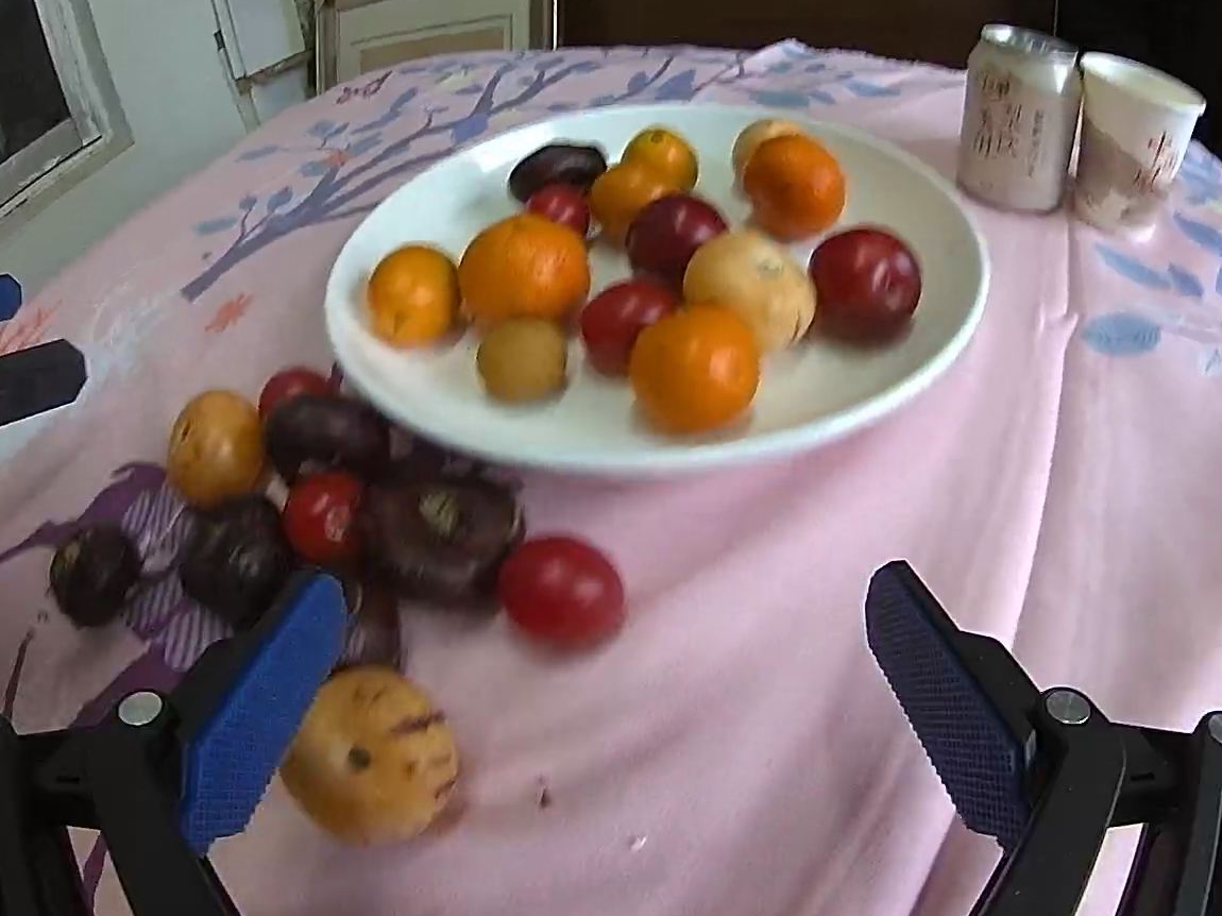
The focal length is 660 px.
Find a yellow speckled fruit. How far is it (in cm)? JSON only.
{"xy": [373, 757], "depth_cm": 11.2}
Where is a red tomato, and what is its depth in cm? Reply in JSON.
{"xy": [562, 588], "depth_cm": 14.8}
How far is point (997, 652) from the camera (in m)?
0.076
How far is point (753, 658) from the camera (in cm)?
14.9
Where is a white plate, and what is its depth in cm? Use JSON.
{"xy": [943, 320], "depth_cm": 19.3}
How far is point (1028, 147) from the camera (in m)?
0.263
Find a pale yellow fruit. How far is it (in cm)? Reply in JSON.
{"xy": [747, 286], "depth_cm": 19.8}
